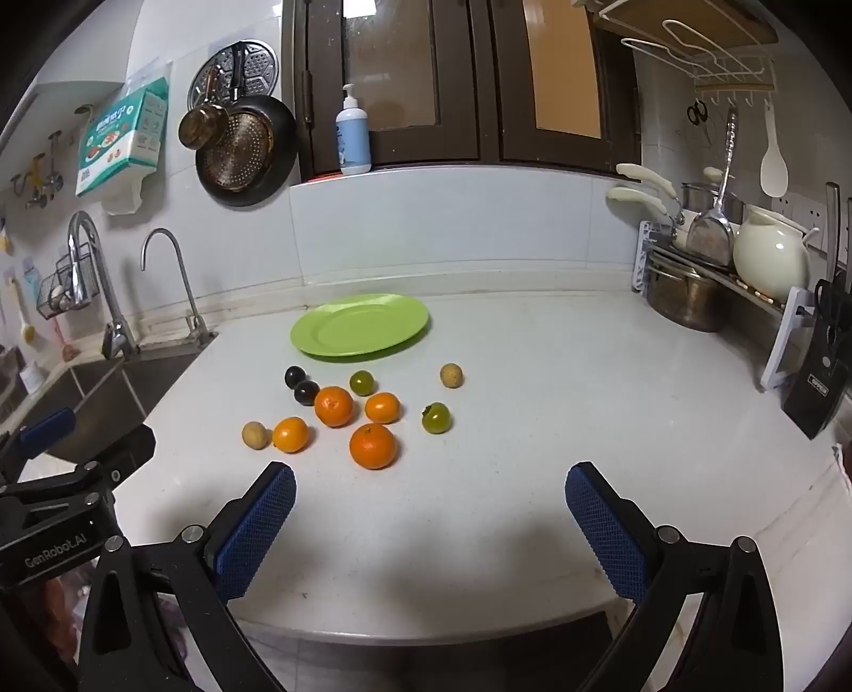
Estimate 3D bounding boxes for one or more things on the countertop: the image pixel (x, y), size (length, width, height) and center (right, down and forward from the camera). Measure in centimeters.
green tomato: [436, 418]; [2.5, 1.8, 2.5]; [1.1, 7.1, 30.0] cm

